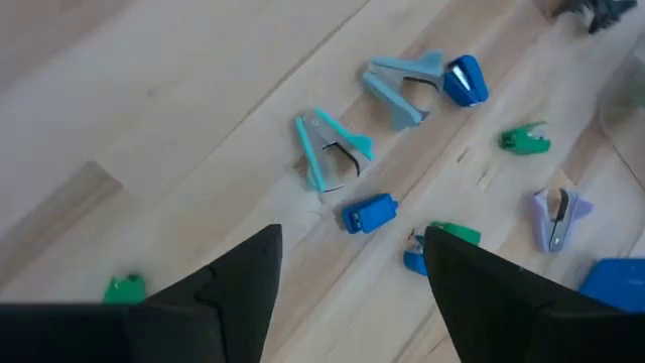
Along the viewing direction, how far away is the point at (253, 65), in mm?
217 mm
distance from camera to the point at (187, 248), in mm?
203 mm
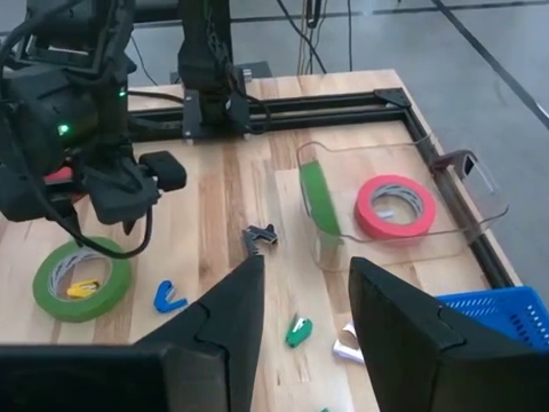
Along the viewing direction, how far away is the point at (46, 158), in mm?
291 mm
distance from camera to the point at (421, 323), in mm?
65 mm
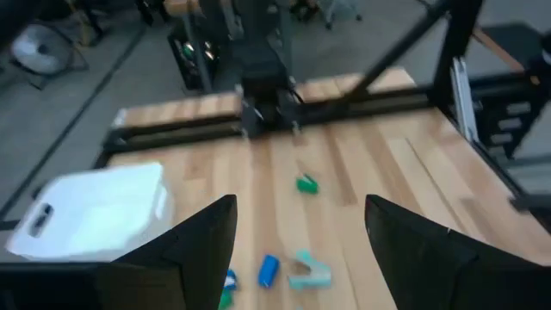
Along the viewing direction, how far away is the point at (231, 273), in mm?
374 mm
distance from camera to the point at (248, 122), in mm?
593 mm
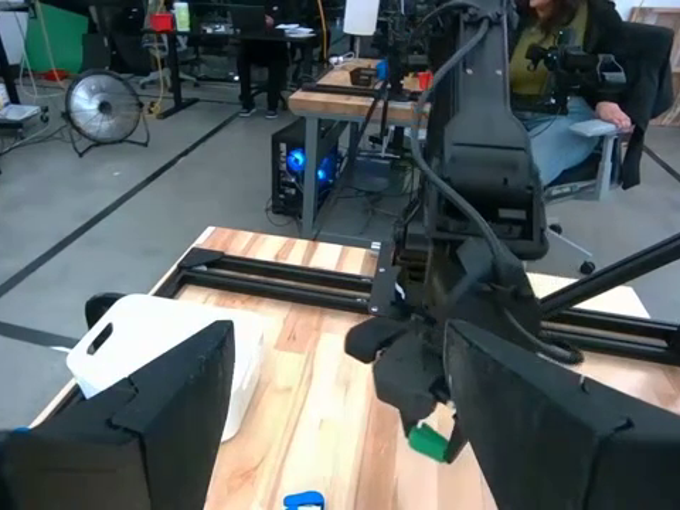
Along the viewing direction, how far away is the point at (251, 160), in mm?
3534 mm
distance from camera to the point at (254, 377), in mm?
530 mm
